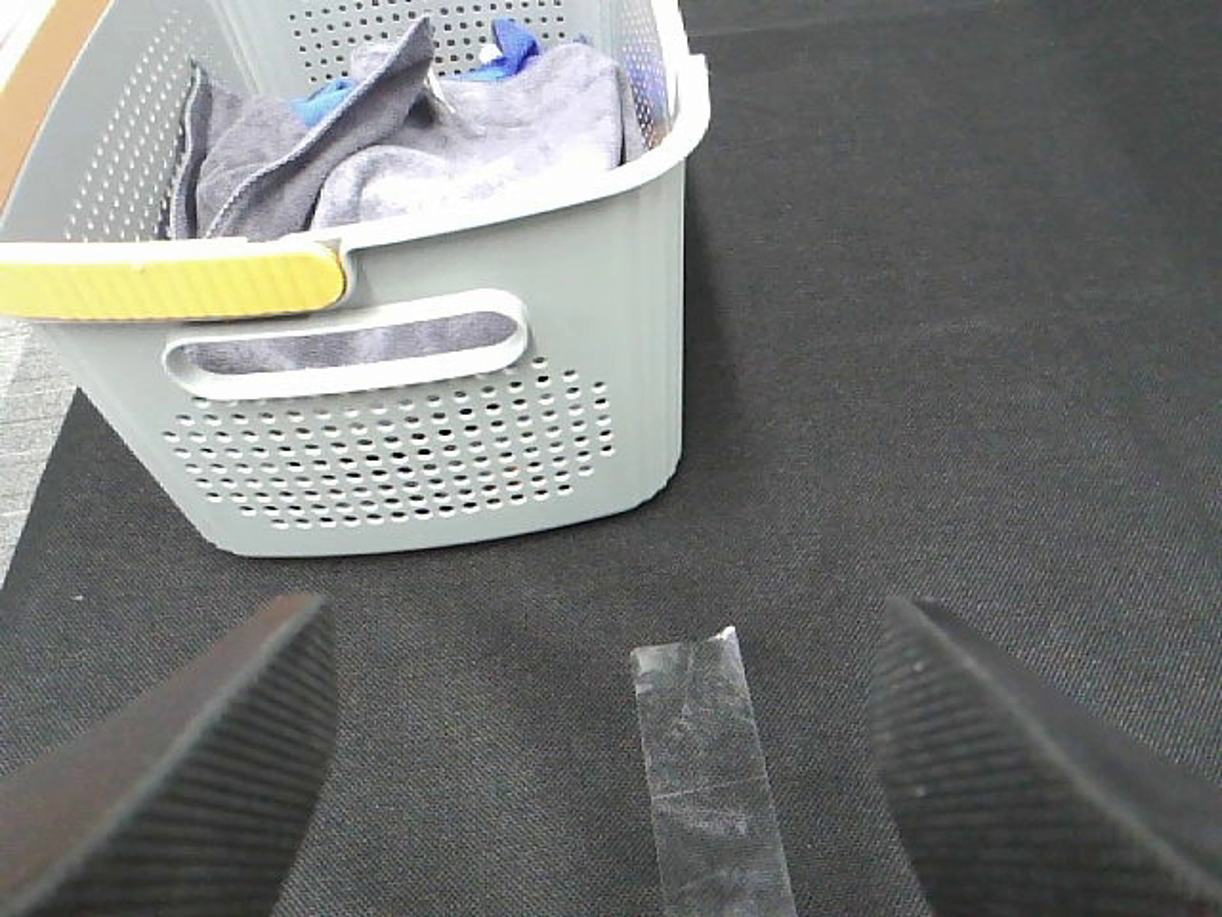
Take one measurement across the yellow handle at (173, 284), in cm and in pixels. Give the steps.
Actual size ≈ 2.5 cm
Edges: (172, 242), (174, 320)
Size in the image = √((174 - 172)² + (320 - 242)²) = 78 px
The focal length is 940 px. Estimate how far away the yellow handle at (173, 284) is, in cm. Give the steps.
Depth = focal length · actual size / size in the image = 940 · 2.5 / 78 = 30.1 cm
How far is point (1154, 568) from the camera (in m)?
0.399
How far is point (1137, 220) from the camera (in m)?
0.540
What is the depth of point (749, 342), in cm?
50.5
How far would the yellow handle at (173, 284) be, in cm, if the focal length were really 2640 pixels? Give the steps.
Depth = focal length · actual size / size in the image = 2640 · 2.5 / 78 = 84.6 cm
